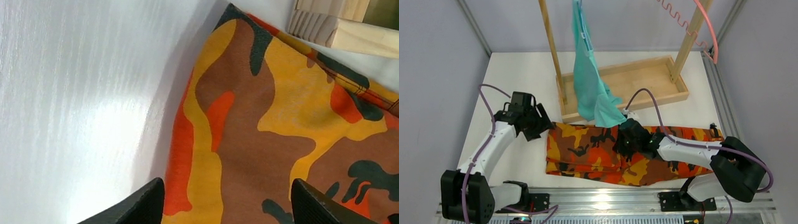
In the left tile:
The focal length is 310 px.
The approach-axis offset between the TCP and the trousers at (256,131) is 7.1 centimeters.
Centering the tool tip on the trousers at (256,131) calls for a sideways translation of 2.1 centimeters right.
